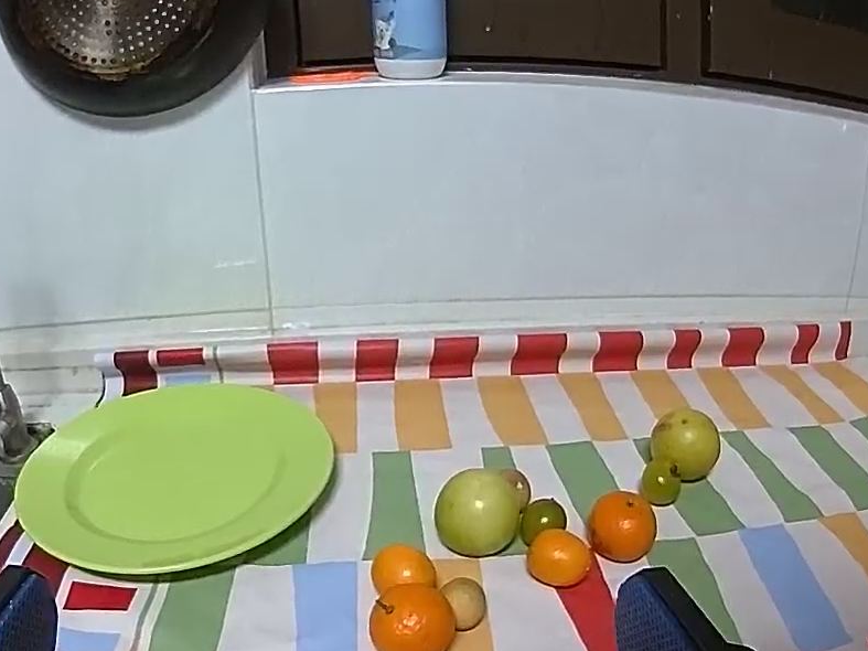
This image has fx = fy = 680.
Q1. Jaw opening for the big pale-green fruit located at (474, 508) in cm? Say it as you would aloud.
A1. five centimetres

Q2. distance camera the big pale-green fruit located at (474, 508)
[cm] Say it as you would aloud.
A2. thirty-six centimetres

